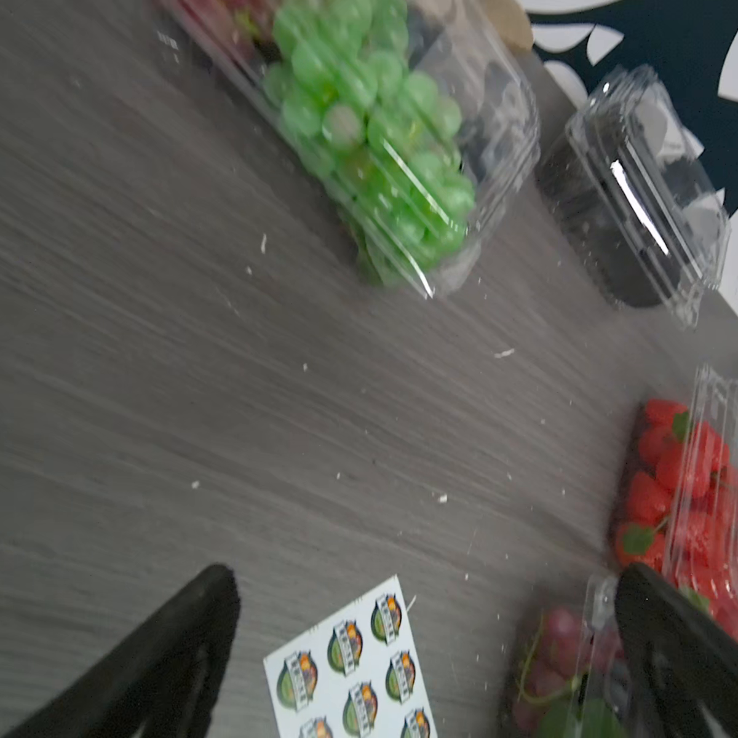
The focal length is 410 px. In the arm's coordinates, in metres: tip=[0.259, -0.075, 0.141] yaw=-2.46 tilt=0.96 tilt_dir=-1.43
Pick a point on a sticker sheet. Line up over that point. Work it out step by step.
Sticker sheet: pixel (344, 674)
Spot straight below the gripper: (263, 543)
Offset right in the image ≈ 0.045 m
Offset up in the image ≈ -0.057 m
Image right, in the arm's axes = (cos(yaw), sin(yaw)) = (cos(-2.46), sin(-2.46)) = (-0.777, -0.630)
Image up, in the arm's axes = (-sin(yaw), cos(yaw)) = (0.630, -0.777)
Move = offset right * image right + offset up * image up = 0.045 * (-0.777, -0.630) + (-0.057) * (0.630, -0.777) = (-0.071, 0.016) m
New position = tip + move = (0.259, -0.075) + (-0.071, 0.016) = (0.188, -0.059) m
Distance to move = sqrt((-0.071)^2 + 0.016^2) = 0.073 m
Lined up already (within 0.02 m)? 0.073 >= 0.02, so no
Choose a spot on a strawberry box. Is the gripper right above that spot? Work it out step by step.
Strawberry box: pixel (709, 500)
Spot straight below the gripper: (263, 543)
Offset right in the image ≈ 0.330 m
Offset up in the image ≈ 0.015 m
Image right, in the arm's axes = (cos(yaw), sin(yaw)) = (cos(-2.46), sin(-2.46)) = (-0.777, -0.630)
Image up, in the arm's axes = (-sin(yaw), cos(yaw)) = (0.630, -0.777)
Move = offset right * image right + offset up * image up = 0.330 * (-0.777, -0.630) + 0.015 * (0.630, -0.777) = (-0.247, -0.220) m
New position = tip + move = (0.259, -0.075) + (-0.247, -0.220) = (0.012, -0.295) m
Distance to move = sqrt((-0.247)^2 + (-0.220)^2) = 0.331 m
Lined up (within 0.02 m)? 0.331 >= 0.02, so no
